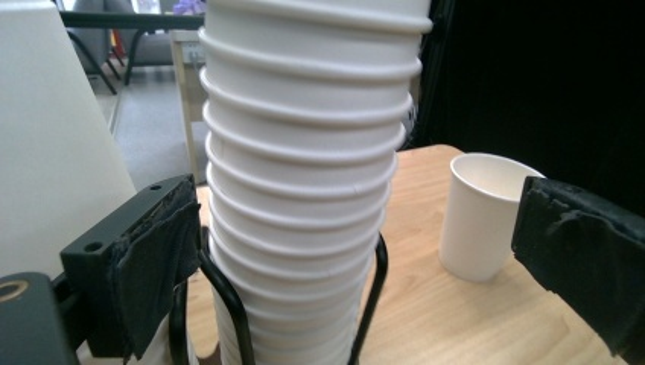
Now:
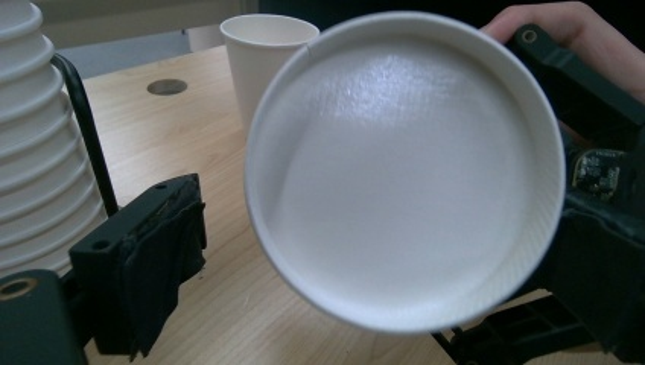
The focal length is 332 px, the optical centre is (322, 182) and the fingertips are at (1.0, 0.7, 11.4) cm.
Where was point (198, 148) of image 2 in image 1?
[396, 265]
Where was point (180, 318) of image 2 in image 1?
out of view
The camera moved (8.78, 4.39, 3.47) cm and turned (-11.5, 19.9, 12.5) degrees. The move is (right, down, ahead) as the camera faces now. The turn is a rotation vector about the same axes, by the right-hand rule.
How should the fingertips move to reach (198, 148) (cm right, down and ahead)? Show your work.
Match in image 1: (396, 265)
Lens distortion: small
Without the rotation = (396, 265) rotated by (11.5, -19.9, -12.5) degrees = (288, 191)
Parallax in x = 288 - 198 = 90 px
Pixels from centre = 288 - 322 = -34 px
Depth = (focal length * move right - pixels from centre * move ahead) / parallax = (332 * 8.78 - (-34) * 3.47) / 90 = (2914.96 - (-117.98)) / 90 = 3032.94 / 90 = 33.7 cm
Right of the camera = (x - centre x) * depth / focal length = (198 - 322) * 33.7 / 332 = -12.6 cm
Down from the camera = (y - centre y) * depth / focal length = (148 - 182) * 33.7 / 332 = -3.5 cm
Offset = (right, down, depth) - fingertips = (-12.6, -3.5, 33.7) - (1.0, 0.7, 11.4) = (-13.6, -4.2, 22.3) cm
Between the fingers? no
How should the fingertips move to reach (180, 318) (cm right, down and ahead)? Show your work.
Match in image 1: out of view, so can't triangulate
Depth ~ 19.9 cm
Right of the camera = (x - centre x) * depth / focal length = (180 - 322) * 19.9 / 332 = -8.5 cm
Down from the camera = (y - centre y) * depth / focal length = (318 - 182) * 19.9 / 332 = 8.2 cm
Offset = (right, down, depth) - fingertips = (-8.5, 8.2, 19.9) - (1.0, 0.7, 11.4) = (-9.5, 7.5, 8.5) cm
Between the fingers? no
